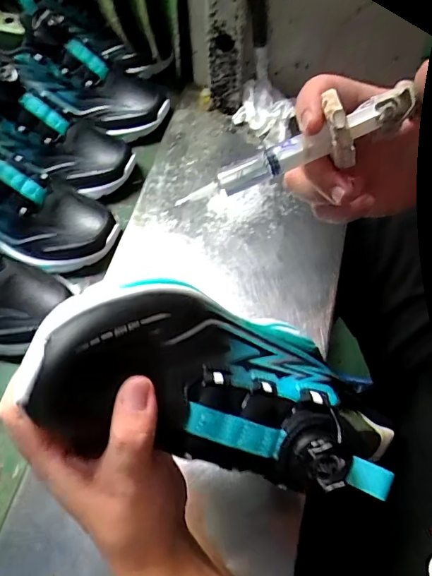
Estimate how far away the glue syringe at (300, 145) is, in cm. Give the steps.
Edges: (176, 205), (412, 83)
Actual size ≈ 14.7 cm
Size in pixels = sqrt((412 - 176)^2 + (205 - 83)^2) = 266 px
Focal length ≈ 460 px
Distance from the camera = focal length * actual size / size in pixels = 460 * 14.7 / 266 = 25.4 cm
